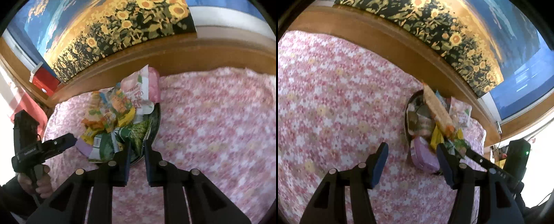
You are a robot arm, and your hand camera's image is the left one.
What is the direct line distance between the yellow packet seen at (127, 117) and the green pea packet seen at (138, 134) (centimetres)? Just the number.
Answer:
3.2
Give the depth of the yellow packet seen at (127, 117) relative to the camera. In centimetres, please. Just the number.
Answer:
15.2
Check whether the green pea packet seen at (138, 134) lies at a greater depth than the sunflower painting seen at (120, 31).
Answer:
No
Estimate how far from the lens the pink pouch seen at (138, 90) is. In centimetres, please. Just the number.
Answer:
15.6
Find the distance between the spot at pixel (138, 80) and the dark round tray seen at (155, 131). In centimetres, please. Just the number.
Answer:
8.1
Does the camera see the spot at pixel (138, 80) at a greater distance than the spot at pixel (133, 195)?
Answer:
Yes
